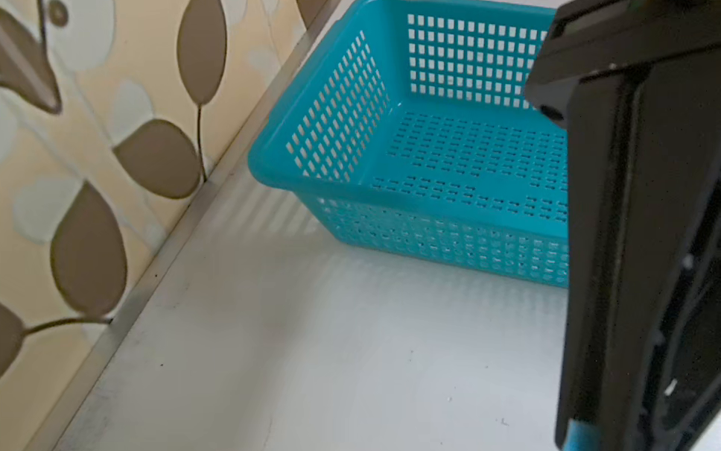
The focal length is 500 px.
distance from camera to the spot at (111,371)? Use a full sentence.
The distance from the camera to the spot at (111,371) comes out to 43.5 cm.

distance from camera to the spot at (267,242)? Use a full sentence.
The distance from the camera to the spot at (267,242) comes out to 48.6 cm.

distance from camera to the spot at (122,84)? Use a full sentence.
The distance from the camera to the spot at (122,84) comes out to 47.4 cm.

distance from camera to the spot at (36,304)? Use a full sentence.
The distance from the camera to the spot at (36,304) comes out to 42.6 cm.

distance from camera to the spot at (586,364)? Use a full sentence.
The distance from the camera to the spot at (586,364) comes out to 9.7 cm.

